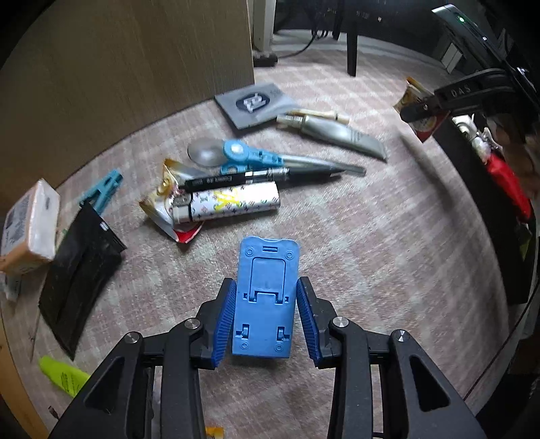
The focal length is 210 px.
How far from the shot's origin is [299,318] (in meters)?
0.128

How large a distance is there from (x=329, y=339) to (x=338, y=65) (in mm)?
378

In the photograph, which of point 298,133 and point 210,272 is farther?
point 298,133

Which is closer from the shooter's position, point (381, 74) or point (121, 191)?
point (121, 191)

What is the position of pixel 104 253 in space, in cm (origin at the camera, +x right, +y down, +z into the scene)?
(-11.9, 1.8, 11.8)

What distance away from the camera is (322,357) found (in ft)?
0.195

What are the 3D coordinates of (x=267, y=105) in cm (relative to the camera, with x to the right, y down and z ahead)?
(0.1, -12.4, 18.4)

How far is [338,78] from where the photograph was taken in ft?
0.760

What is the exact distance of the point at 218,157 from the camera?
152 mm

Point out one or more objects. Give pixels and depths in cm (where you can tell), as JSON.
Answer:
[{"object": "spoon", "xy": [206, 154], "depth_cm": 15.3}, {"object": "pen", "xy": [236, 178], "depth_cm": 14.6}, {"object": "wooden board", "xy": [134, 68]}, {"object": "black pouch", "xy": [78, 274]}, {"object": "silver tube", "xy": [337, 134], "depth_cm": 17.8}, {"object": "blue plastic phone stand", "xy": [268, 256], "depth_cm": 11.5}]

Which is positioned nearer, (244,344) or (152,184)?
(244,344)

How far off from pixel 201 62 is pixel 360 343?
0.249m

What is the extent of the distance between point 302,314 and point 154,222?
0.407 feet

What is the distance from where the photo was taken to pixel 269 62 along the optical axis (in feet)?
0.738

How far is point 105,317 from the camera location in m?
0.115

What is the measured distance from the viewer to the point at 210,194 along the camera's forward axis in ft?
0.463

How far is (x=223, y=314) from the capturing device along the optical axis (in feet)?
0.273
